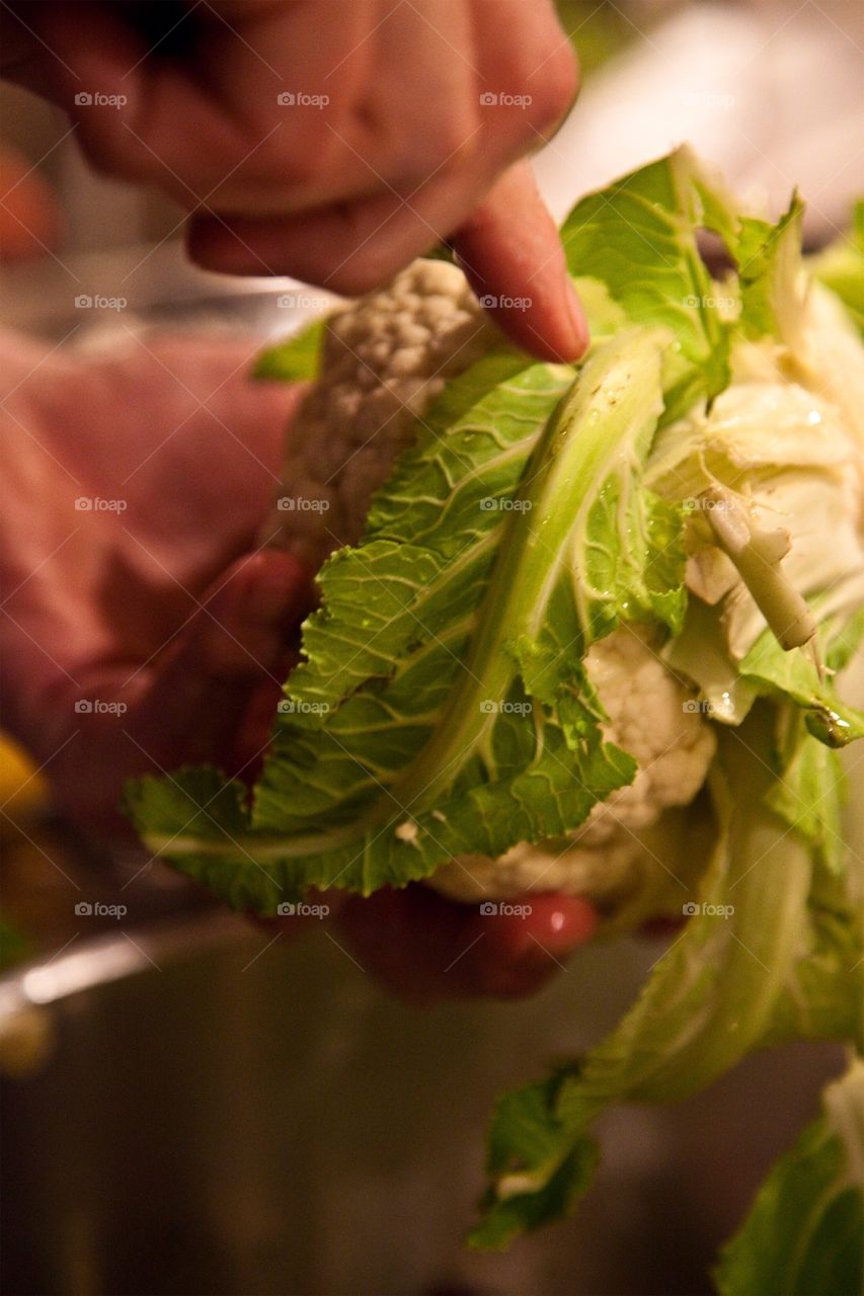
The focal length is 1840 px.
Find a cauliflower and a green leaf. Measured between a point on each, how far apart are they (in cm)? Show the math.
Cauliflower: at (625, 660), depth ≈ 38.9 cm
Green leaf: at (454, 646), depth ≈ 37.7 cm
Gap in the image plane ≈ 3.7 cm
Depth gap = 38.9 − 37.7 = 1.2 cm
Total distance = √(gap in the image plane² + depth gap²) = √(3.7² + 1.2²) = 3.9 cm
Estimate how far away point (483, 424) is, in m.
0.382
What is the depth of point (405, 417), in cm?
39.7
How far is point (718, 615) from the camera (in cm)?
38.6
